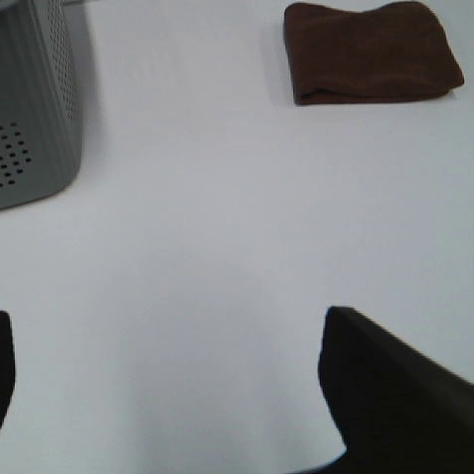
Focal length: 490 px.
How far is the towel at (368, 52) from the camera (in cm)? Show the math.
True size ≈ 17.5 cm
Opposite edges: (288, 54), (450, 50)
Apparent size = √((450 - 288)² + (54 - 50)²) = 162 px
Depth = focal length × true size / apparent size = 490 × 17.5 / 162 = 52.9 cm
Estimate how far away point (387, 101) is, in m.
0.514
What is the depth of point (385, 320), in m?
0.372
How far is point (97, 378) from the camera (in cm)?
35.6
